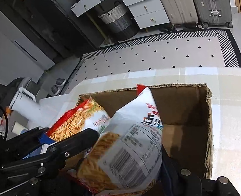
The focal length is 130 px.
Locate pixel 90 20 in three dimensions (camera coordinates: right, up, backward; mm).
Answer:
(-462, 1187, -1756)

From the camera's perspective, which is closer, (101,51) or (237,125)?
(237,125)

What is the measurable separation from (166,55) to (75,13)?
1335 millimetres

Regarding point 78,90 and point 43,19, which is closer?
point 78,90

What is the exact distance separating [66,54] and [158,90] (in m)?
2.76

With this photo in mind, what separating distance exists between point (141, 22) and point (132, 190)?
1.67 meters

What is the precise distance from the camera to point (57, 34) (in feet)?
6.56

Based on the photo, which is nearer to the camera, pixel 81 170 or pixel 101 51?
pixel 81 170

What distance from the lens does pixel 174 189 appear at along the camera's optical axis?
0.201ft

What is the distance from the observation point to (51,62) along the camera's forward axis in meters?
2.85

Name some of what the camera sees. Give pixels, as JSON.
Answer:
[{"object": "box", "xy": [208, 137]}]

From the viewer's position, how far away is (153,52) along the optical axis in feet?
4.11

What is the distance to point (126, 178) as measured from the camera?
7.5cm

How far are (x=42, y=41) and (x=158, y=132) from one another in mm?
2997

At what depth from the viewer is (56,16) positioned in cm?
158.3

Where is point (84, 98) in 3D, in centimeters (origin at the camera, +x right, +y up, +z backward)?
(-6.9, 0.1, -24.6)

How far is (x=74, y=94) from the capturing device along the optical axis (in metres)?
0.50

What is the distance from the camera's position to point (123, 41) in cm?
169.0
